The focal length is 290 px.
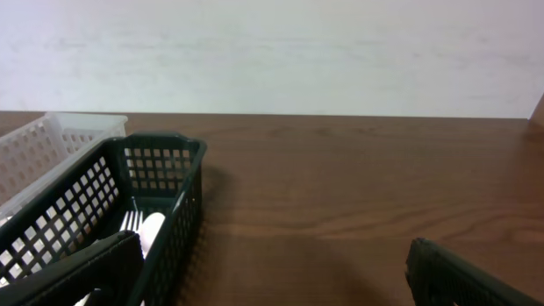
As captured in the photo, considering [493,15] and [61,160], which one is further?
[493,15]

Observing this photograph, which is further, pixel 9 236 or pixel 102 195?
pixel 102 195

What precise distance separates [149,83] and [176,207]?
43.2 cm

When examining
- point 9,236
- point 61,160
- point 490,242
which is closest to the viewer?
point 9,236

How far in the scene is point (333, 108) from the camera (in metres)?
0.61

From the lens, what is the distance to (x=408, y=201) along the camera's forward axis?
0.37 meters

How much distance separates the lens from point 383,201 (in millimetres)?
372

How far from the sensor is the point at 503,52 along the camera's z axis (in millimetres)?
536

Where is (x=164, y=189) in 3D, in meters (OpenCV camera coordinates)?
(-0.137, 0.047, 0.361)

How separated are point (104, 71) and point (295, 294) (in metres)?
0.57

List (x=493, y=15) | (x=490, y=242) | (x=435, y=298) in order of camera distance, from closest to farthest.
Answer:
(x=435, y=298) < (x=490, y=242) < (x=493, y=15)

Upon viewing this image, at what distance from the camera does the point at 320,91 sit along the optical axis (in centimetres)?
58.8

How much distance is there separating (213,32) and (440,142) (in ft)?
1.53

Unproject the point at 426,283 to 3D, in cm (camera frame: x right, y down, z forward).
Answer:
(4.6, 3.9, 8.4)

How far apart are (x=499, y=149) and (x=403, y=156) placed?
181 mm

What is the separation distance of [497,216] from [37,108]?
87.2 centimetres

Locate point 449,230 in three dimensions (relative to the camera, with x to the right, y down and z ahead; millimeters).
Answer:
(206, 90, 327)

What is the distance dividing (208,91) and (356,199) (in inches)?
14.98

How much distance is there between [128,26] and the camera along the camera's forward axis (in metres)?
0.54

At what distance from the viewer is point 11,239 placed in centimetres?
21.2

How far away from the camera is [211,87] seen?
1.939 feet

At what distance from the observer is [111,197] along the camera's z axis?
34.7 cm

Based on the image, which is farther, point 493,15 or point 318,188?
point 493,15
